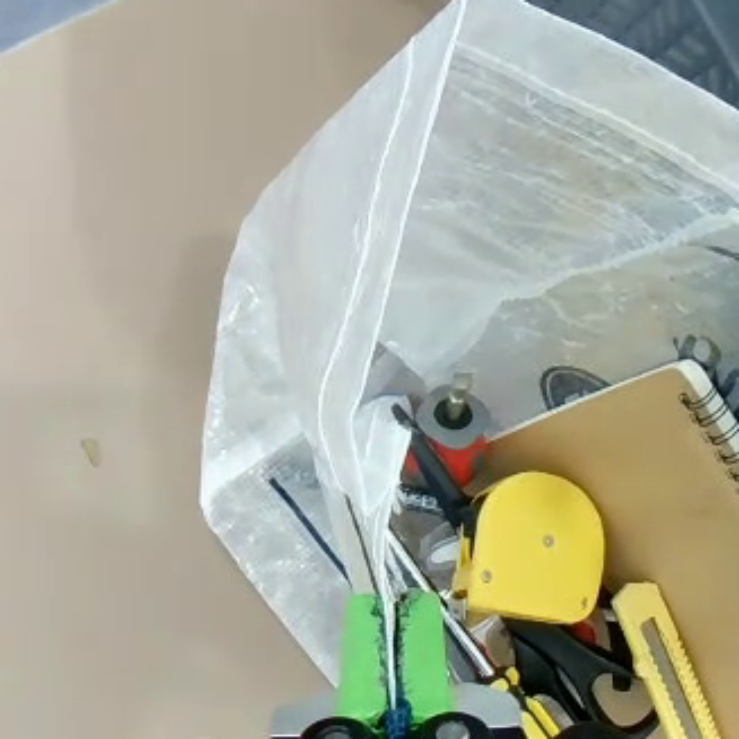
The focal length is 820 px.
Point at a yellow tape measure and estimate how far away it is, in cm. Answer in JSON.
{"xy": [534, 550], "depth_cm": 31.5}
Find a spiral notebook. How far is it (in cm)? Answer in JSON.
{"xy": [719, 572], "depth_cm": 29.6}
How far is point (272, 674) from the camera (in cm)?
36.4
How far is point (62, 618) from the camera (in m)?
0.340
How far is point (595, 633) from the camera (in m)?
0.333
